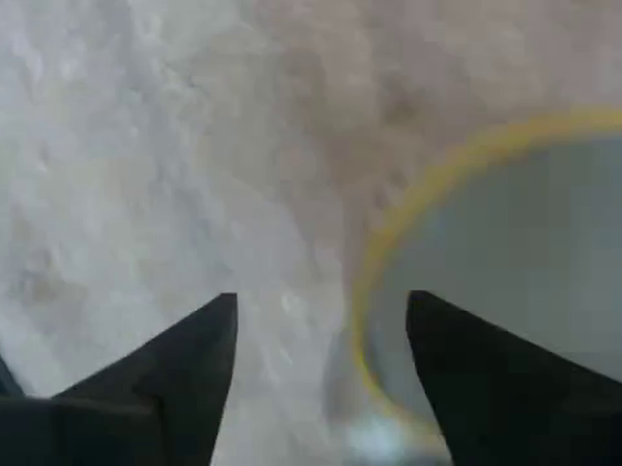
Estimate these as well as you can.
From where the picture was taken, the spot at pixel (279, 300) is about 224 mm away.
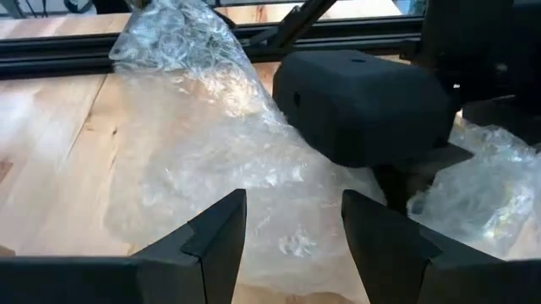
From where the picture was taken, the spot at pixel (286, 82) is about 122 mm away.
